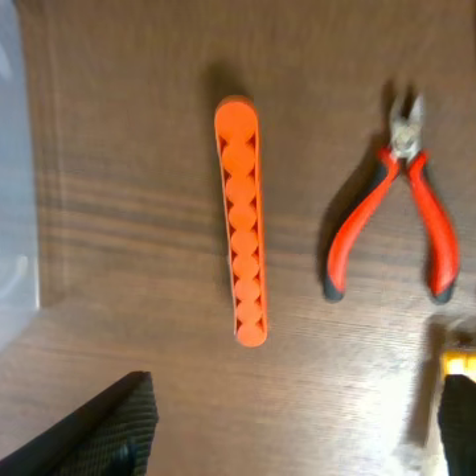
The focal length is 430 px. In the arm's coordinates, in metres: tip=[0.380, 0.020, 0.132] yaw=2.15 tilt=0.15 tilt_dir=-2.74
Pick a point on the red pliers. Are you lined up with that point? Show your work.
Red pliers: at (403, 151)
Going straight down, the gripper lands at: (286, 229)
Gap right in the image ≈ 0.055 m
Gap up in the image ≈ 0.043 m
Image right, in the arm's axes = (cos(yaw), sin(yaw)) = (cos(2.15), sin(2.15)) = (-0.547, 0.837)
Image up, in the arm's axes = (-sin(yaw), cos(yaw)) = (-0.837, -0.547)
Move = gap right × image right + gap up × image up = 0.055 × (-0.547, 0.837) + 0.043 × (-0.837, -0.547) = (-0.066, 0.023) m
Target = tip + move = (0.380, 0.020) + (-0.066, 0.023) = (0.314, 0.043) m
Length of the move = √((-0.066)² + 0.023²) = 0.070 m
Lined up (within 0.02 m)? 0.070 ≥ 0.02, so no
